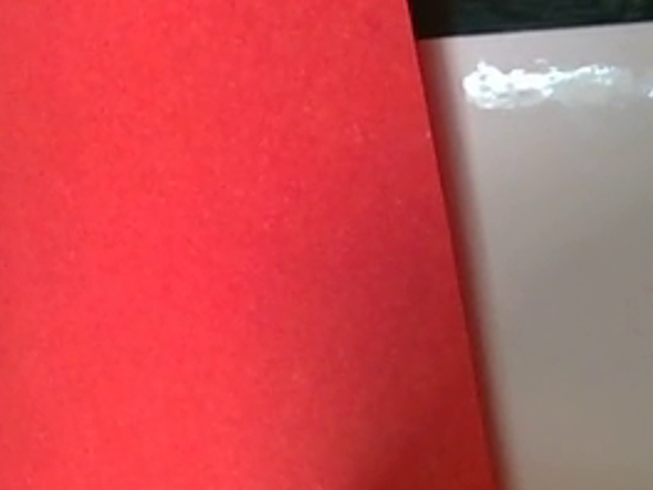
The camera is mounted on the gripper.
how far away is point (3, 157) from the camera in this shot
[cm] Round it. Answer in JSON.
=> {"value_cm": 12}
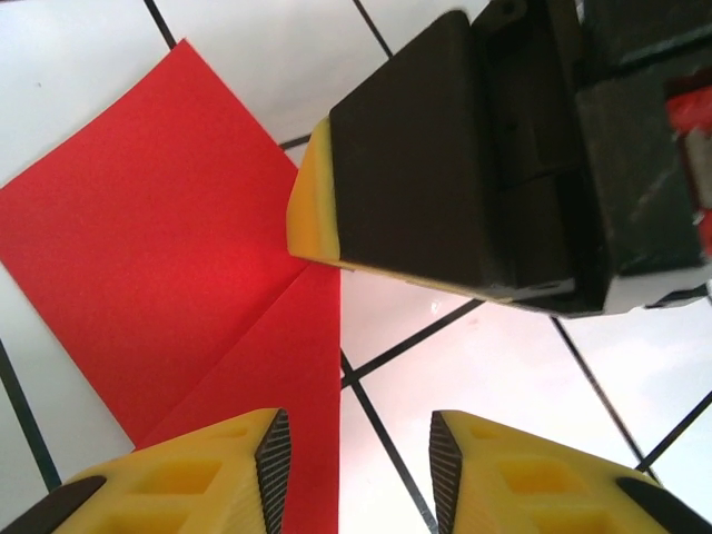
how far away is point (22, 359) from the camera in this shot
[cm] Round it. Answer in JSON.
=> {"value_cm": 14}
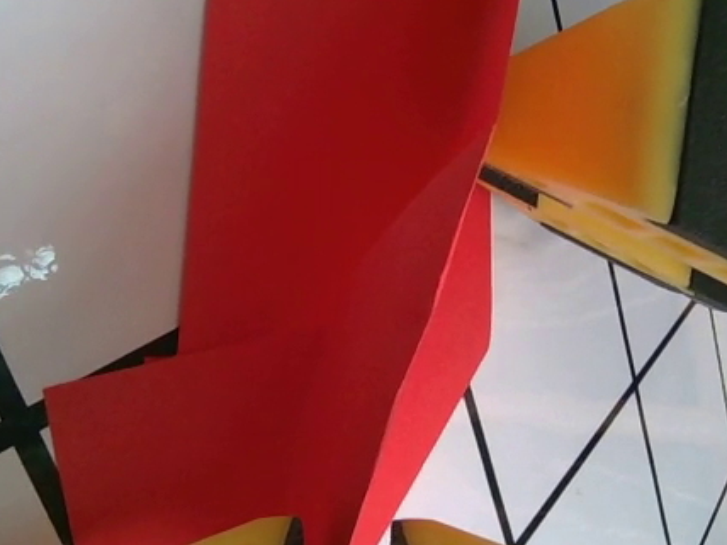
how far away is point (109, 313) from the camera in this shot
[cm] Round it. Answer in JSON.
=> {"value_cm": 10}
